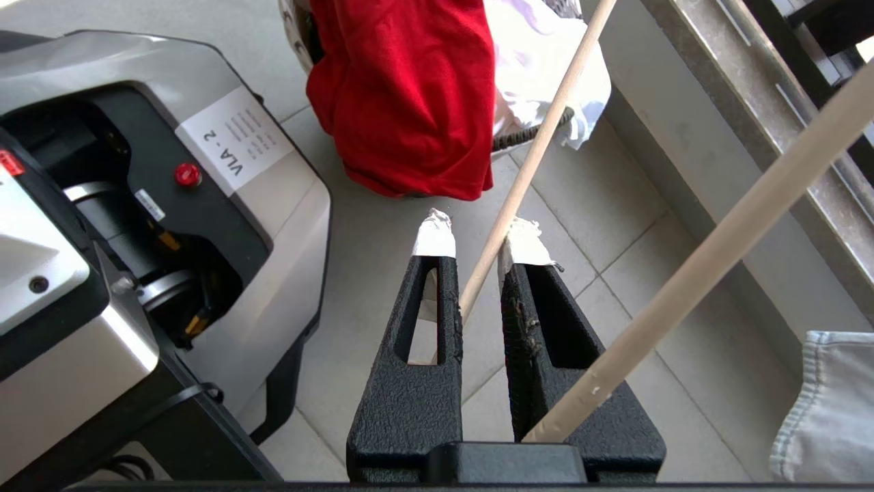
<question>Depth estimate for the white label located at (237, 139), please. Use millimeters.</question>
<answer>527 mm</answer>
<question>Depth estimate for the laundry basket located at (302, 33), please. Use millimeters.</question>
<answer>493 mm</answer>
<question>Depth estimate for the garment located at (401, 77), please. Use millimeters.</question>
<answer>433 mm</answer>
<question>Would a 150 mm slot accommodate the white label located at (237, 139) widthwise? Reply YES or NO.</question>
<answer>YES</answer>
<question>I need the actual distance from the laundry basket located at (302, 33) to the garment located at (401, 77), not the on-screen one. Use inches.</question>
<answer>5.9 in</answer>
